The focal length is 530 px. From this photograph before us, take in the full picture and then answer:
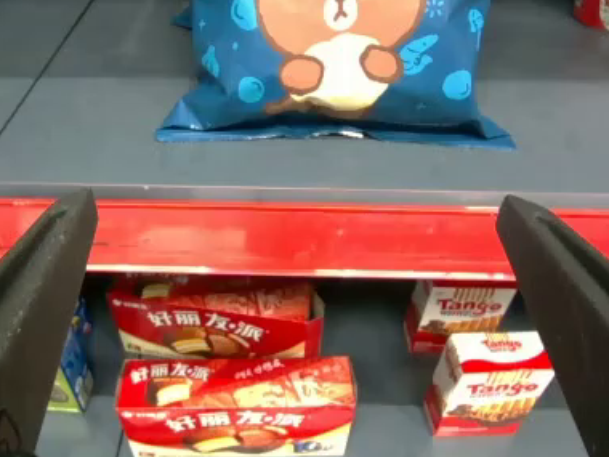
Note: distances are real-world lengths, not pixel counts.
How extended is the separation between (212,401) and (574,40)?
0.467 m

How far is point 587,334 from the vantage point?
0.308 feet

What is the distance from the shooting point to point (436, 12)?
281 mm

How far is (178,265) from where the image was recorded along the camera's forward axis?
290mm

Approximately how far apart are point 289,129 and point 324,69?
0.046 metres

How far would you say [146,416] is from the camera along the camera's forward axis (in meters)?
0.527

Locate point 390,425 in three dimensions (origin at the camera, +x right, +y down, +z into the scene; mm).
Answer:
(101, 236, 635)

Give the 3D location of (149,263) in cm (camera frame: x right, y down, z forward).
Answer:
(-8.8, 2.0, 28.9)

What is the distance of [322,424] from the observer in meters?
0.559

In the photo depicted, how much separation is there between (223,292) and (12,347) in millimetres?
550

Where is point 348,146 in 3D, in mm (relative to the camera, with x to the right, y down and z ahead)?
(25, -49, 312)

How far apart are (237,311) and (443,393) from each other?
248 mm

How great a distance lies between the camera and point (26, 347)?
0.268 ft

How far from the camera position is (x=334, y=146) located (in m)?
0.311

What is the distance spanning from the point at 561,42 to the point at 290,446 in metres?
0.478

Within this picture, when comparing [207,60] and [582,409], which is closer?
[582,409]

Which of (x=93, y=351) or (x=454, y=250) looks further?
(x=93, y=351)

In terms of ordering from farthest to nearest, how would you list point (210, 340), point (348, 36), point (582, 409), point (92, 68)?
point (210, 340), point (92, 68), point (348, 36), point (582, 409)

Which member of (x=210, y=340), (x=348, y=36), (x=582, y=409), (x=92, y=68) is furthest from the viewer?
(x=210, y=340)

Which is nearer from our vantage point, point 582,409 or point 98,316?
point 582,409

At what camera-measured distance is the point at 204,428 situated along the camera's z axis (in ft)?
1.797

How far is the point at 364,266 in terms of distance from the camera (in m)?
0.295

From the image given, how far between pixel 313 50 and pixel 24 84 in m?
0.217
